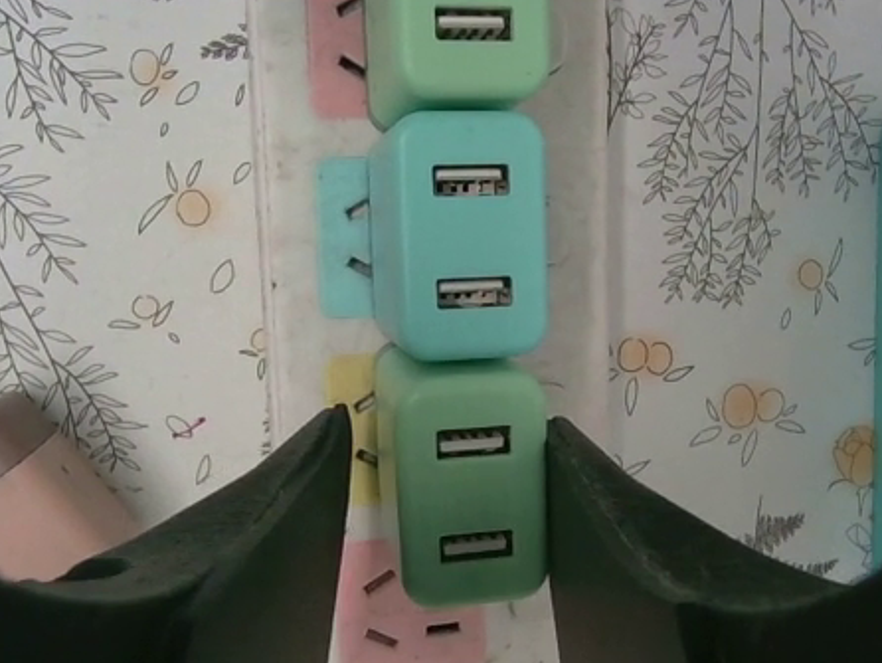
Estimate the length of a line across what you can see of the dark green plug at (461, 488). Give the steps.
Real span: about 4.1 cm
Endpoints: (461, 363), (461, 604)
Apparent span = 604 - 363 = 241 px
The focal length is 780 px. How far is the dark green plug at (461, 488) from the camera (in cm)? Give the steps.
Depth = focal length * real span / apparent span = 780 * 4.1 / 241 = 13.3 cm
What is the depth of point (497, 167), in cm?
12.4
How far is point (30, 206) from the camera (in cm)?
18.0
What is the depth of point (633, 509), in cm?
9.6
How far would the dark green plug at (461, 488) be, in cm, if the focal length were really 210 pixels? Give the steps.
Depth = focal length * real span / apparent span = 210 * 4.1 / 241 = 3.6 cm
